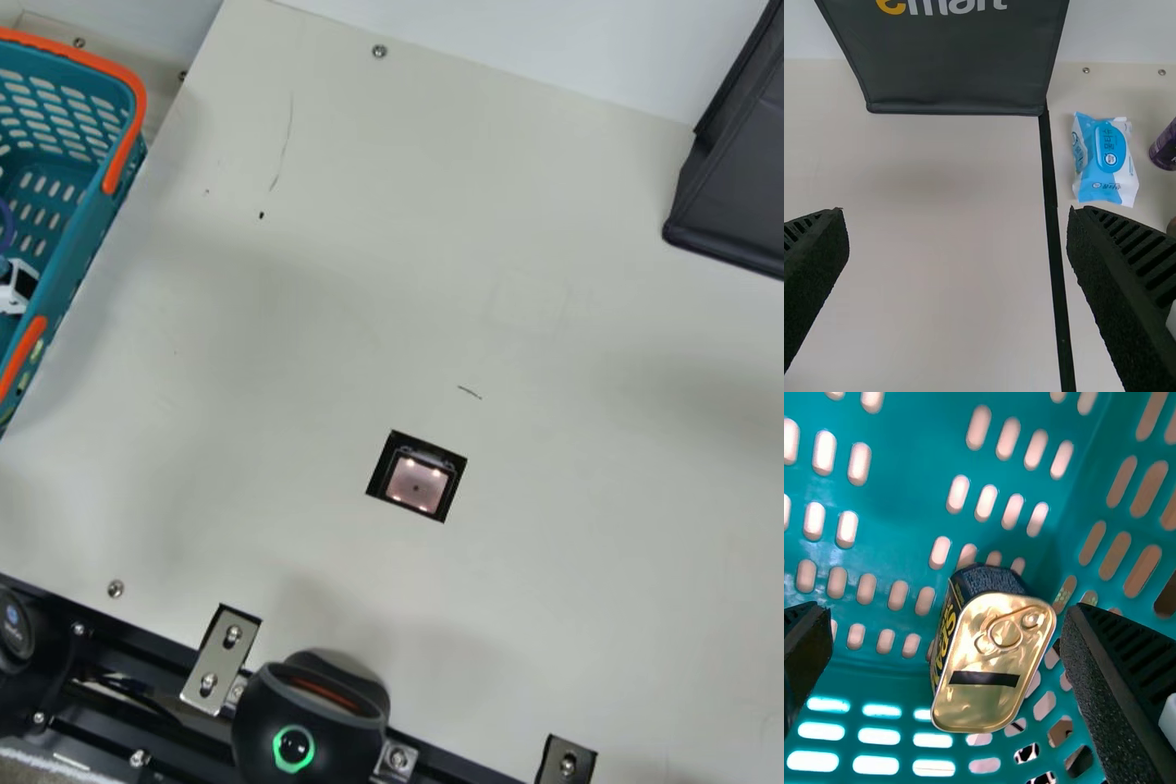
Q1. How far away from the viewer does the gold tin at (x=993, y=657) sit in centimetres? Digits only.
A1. 18.4

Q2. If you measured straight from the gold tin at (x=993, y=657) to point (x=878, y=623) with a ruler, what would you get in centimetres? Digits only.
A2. 8.2

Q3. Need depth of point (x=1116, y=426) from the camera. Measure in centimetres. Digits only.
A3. 17.4

